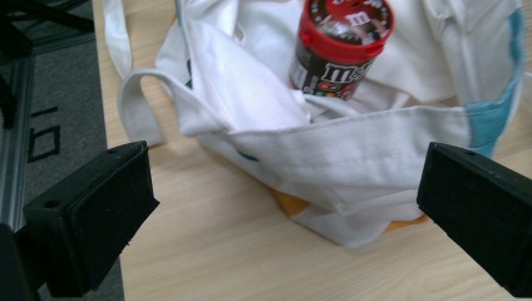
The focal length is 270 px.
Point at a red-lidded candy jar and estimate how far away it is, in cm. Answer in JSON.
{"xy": [339, 43], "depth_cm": 17.9}
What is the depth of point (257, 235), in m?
0.211
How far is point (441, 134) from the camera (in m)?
0.123
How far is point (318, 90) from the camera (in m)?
0.226
